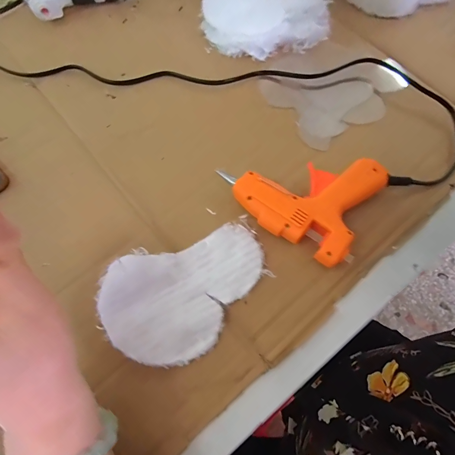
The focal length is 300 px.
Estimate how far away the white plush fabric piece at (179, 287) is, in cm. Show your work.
Opposite edges: (97, 315), (264, 263)
Real size ≈ 14.6 cm
Apparent size = √((264 − 97)² + (315 − 263)²) = 175 px
Depth = focal length × real size / apparent size = 300 × 14.6 / 175 = 25.0 cm
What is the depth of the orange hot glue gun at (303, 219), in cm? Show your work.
Opposite edges: (233, 195), (387, 183)
Real size ≈ 14.6 cm
Apparent size = √((387 − 233)² + (195 − 183)²) = 154 px
Depth = focal length × real size / apparent size = 300 × 14.6 / 154 = 28.4 cm
